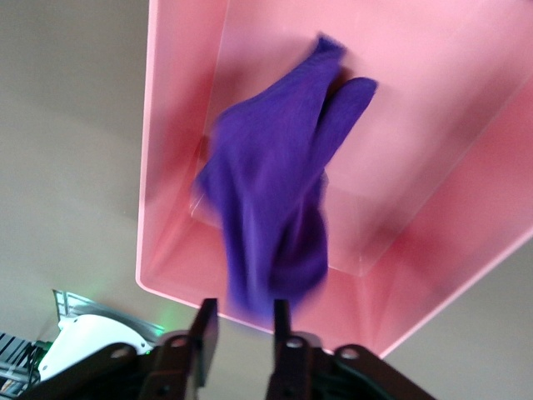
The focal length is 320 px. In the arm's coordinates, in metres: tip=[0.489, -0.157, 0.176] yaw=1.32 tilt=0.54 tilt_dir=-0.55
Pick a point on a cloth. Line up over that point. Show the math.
Cloth: pixel (275, 208)
Where the gripper would land: (264, 249)
Gap right in the image ≈ 0.005 m
Gap up in the image ≈ 0.022 m
Image right, in the arm's axes = (cos(yaw), sin(yaw)) = (cos(1.32), sin(1.32)) = (0.248, 0.969)
Image up, in the arm's axes = (-sin(yaw), cos(yaw)) = (-0.969, 0.248)
Move = gap right * image right + gap up * image up = 0.005 * (0.248, 0.969) + 0.022 * (-0.969, 0.248) = (-0.020, 0.010) m
New position = tip + move = (0.489, -0.157) + (-0.020, 0.010) = (0.469, -0.147) m
Length of the move = sqrt((-0.020)^2 + 0.010^2) = 0.022 m
Already lined up (within 0.02 m)? 0.022 >= 0.02, so no
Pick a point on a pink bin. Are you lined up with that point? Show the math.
Pink bin: pixel (416, 100)
Where the gripper would land: (264, 249)
Gap right in the image ≈ 0.101 m
Gap up in the image ≈ 0.060 m
Image right, in the arm's axes = (cos(yaw), sin(yaw)) = (cos(1.32), sin(1.32)) = (0.248, 0.969)
Image up, in the arm's axes = (-sin(yaw), cos(yaw)) = (-0.969, 0.248)
Move = gap right * image right + gap up * image up = 0.101 * (0.248, 0.969) + 0.060 * (-0.969, 0.248) = (-0.033, 0.113) m
New position = tip + move = (0.489, -0.157) + (-0.033, 0.113) = (0.456, -0.044) m
Length of the move = sqrt((-0.033)^2 + 0.113^2) = 0.118 m
Lined up (within 0.02 m)? 0.118 >= 0.02, so no
